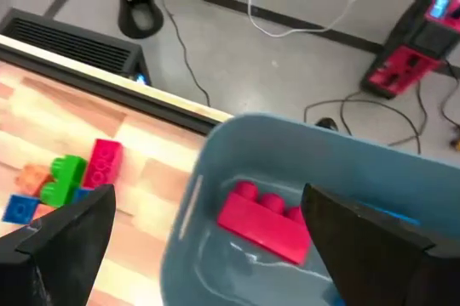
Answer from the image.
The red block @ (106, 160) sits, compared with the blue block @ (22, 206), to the right in the photo.
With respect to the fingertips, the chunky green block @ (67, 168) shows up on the left side of the frame.
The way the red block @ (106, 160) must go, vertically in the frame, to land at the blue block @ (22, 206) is down.
